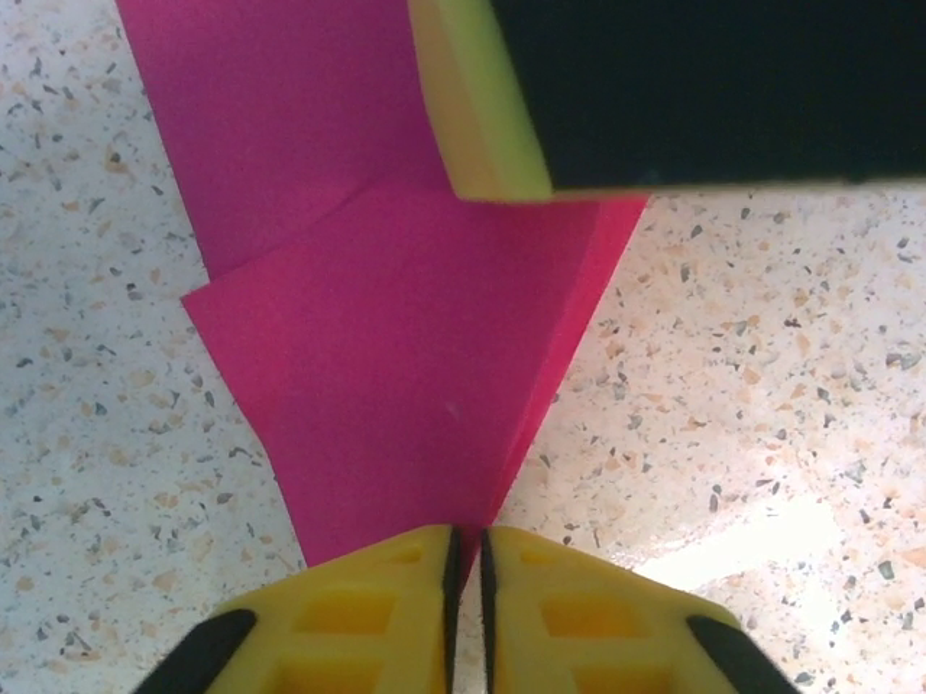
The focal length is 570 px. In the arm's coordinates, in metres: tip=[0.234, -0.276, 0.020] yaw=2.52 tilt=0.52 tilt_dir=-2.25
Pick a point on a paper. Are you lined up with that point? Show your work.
Paper: pixel (391, 391)
Where the gripper would land: (469, 536)
Error right in the image ≈ -0.014 m
Error up in the image ≈ 0.027 m
Image right, in the arm's axes = (cos(yaw), sin(yaw)) = (cos(2.52), sin(2.52)) = (-0.813, 0.582)
Image up, in the arm's axes = (-sin(yaw), cos(yaw)) = (-0.582, -0.813)
Move = error right × image right + error up × image up = -0.014 × (-0.813, 0.582) + 0.027 × (-0.582, -0.813) = (-0.004, -0.030) m
Target = tip + move = (0.234, -0.276) + (-0.004, -0.030) = (0.230, -0.306) m
Length of the move = √((-0.004)² + (-0.030)²) = 0.030 m
Lined up (within 0.02 m)? 0.030 ≥ 0.02, so no
